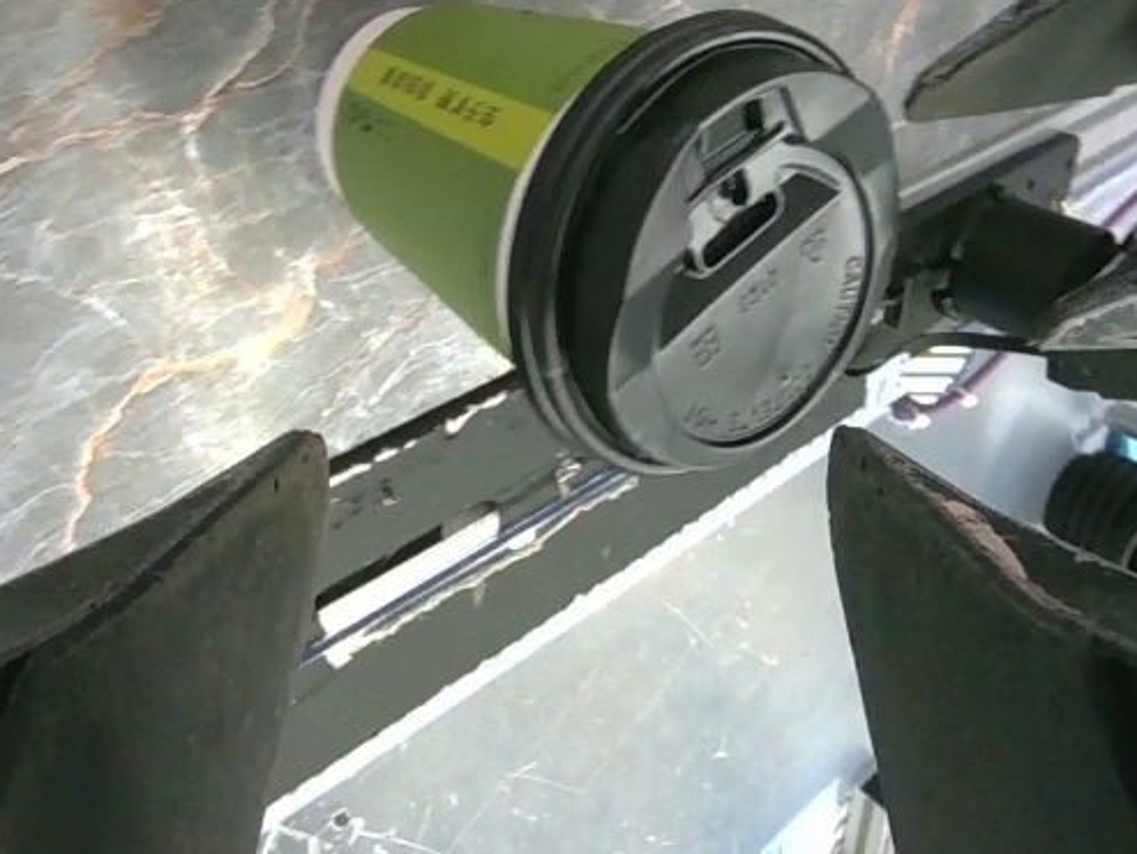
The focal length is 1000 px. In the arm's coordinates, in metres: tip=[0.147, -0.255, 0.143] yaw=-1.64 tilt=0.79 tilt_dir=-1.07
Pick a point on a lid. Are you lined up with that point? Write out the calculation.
Lid: at (695, 319)
Where the gripper would land if lowered straight down: (213, 199)
Error right in the picture: about 0.041 m
Error up in the picture: about 0.002 m
Picture right, in the arm's axes = (cos(yaw), sin(yaw)) = (cos(-1.64), sin(-1.64)) = (-0.069, -0.998)
Picture up, in the arm's axes = (-sin(yaw), cos(yaw)) = (0.998, -0.069)
Move = error right * picture right + error up * picture up = 0.041 * (-0.069, -0.998) + 0.002 * (0.998, -0.069) = (-0.001, -0.041) m
Goal = tip + move = (0.147, -0.255) + (-0.001, -0.041) = (0.146, -0.296) m
Length of the move = sqrt((-0.001)^2 + (-0.041)^2) = 0.041 m
Lined up (within 0.02 m)? 0.041 >= 0.02, so no
